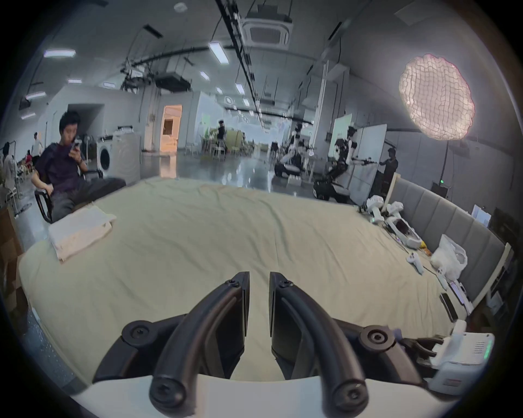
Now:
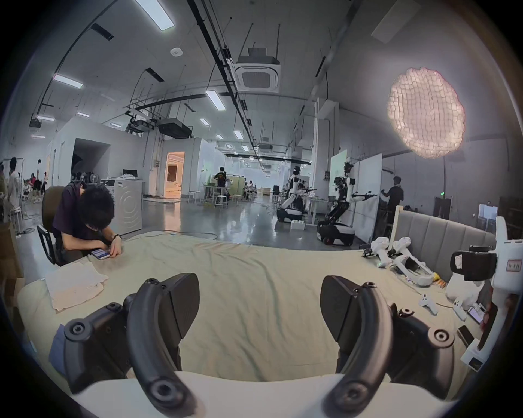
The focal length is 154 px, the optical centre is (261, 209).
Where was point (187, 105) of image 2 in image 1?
[187, 59]
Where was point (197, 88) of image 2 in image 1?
[199, 42]
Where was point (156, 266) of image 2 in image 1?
[164, 203]
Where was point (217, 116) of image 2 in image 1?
[218, 70]
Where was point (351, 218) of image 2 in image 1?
[348, 180]
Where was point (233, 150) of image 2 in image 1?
[232, 104]
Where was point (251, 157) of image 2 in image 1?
[251, 112]
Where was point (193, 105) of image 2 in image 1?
[193, 59]
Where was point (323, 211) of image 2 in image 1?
[320, 171]
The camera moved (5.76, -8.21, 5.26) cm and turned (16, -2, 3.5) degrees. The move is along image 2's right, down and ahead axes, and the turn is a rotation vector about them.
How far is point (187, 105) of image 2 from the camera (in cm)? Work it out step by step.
Same point in image 1: (187, 59)
Lens distortion: too large to triangulate
Depth by eye: about 534.6 cm
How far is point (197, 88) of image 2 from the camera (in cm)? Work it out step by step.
Same point in image 1: (199, 42)
Lens distortion: too large to triangulate
Depth by eye: about 416.6 cm
